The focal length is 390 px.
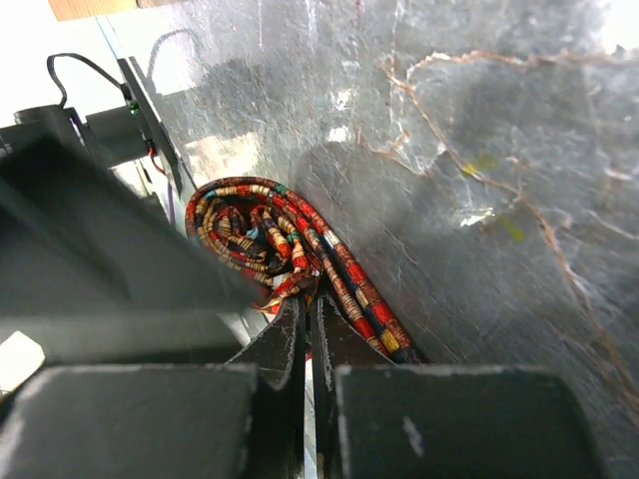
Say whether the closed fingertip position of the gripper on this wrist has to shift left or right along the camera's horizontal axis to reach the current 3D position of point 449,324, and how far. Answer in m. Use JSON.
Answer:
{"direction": "right", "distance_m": 0.033}

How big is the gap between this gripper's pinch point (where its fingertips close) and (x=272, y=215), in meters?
0.03

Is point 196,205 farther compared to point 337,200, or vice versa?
point 196,205

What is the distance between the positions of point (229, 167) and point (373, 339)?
144 mm

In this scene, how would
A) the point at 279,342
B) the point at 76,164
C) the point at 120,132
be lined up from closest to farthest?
the point at 279,342 < the point at 76,164 < the point at 120,132

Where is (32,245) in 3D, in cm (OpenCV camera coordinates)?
(-7.4, 0.1, 10.0)

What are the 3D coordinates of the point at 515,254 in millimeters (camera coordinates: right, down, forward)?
(34, 2, 66)

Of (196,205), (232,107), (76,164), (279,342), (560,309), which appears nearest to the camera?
(560,309)

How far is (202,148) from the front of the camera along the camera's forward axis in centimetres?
26.8

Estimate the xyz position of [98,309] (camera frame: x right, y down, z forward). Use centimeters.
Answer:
(-5.4, 1.7, 9.5)

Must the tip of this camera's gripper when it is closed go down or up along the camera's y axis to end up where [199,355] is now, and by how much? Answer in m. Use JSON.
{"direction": "down", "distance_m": 0.028}

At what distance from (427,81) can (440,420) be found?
57mm

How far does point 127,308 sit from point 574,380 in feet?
0.32

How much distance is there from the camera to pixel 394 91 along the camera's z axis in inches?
3.00

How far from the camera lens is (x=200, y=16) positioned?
6.39 inches

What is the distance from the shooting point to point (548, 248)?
6.0 centimetres

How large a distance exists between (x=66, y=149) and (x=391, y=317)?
4.27 inches

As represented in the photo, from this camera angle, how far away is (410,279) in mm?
98

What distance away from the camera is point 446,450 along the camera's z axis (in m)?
0.03

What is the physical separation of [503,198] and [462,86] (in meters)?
0.02

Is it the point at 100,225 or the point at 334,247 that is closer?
the point at 100,225

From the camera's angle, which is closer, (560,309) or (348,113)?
(560,309)

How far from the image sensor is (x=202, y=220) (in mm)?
143

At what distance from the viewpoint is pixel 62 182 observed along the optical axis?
11.0 centimetres

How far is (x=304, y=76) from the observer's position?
105 mm

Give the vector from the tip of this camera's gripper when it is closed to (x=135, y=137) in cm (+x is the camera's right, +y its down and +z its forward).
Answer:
(-20.8, -14.0, 29.8)

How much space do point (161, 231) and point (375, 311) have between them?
0.214 feet
